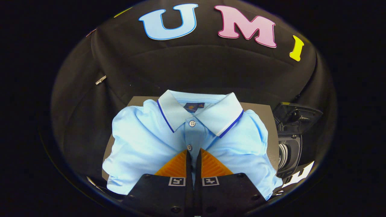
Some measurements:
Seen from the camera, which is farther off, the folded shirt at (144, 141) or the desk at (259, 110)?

desk

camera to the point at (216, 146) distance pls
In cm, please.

13.6

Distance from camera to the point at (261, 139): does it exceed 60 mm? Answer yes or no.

Yes

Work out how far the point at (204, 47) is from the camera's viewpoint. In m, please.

0.437

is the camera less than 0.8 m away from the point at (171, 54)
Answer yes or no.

Yes

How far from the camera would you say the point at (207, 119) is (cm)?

15.9

